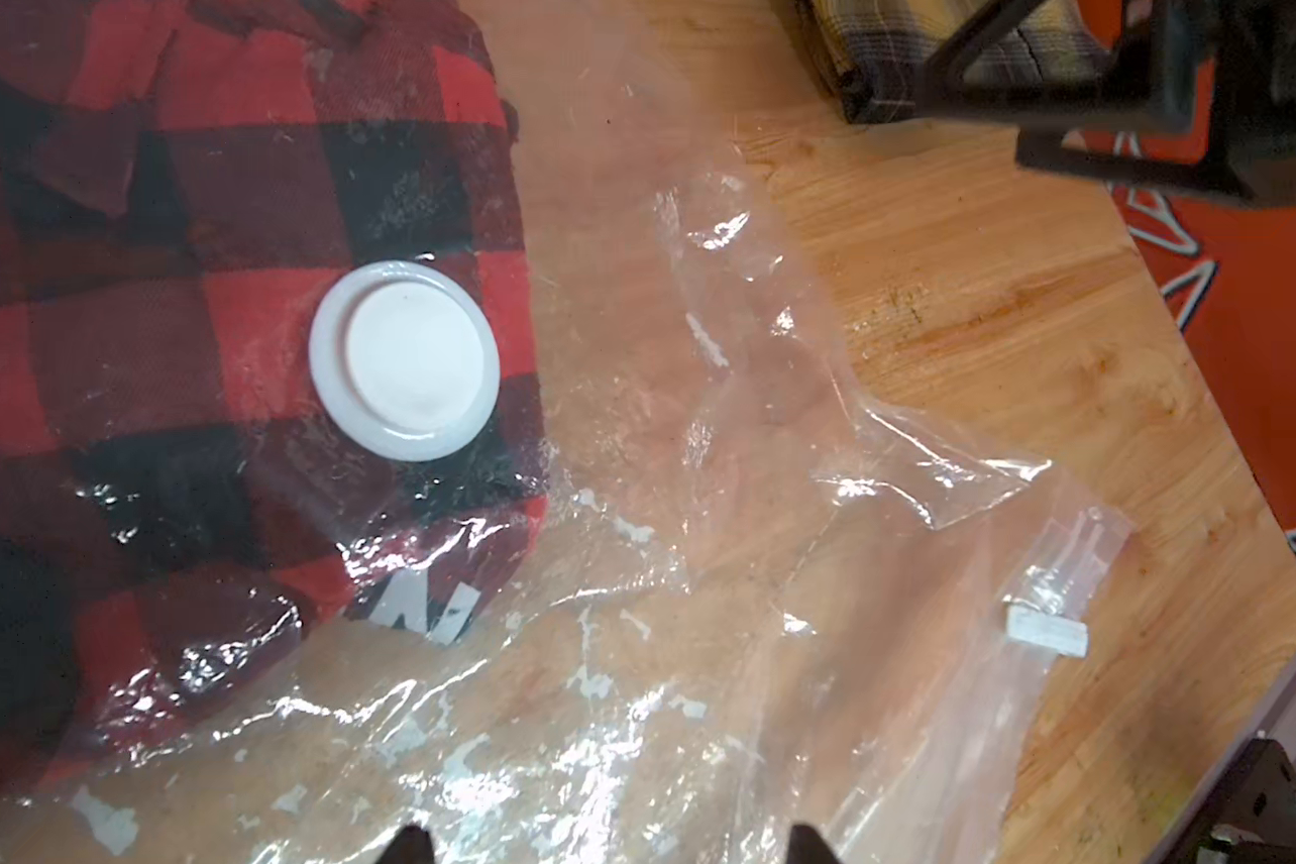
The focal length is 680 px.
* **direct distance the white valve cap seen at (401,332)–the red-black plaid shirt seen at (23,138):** 0.090 m
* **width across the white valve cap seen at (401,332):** 0.049 m
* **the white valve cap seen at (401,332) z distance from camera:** 0.178 m
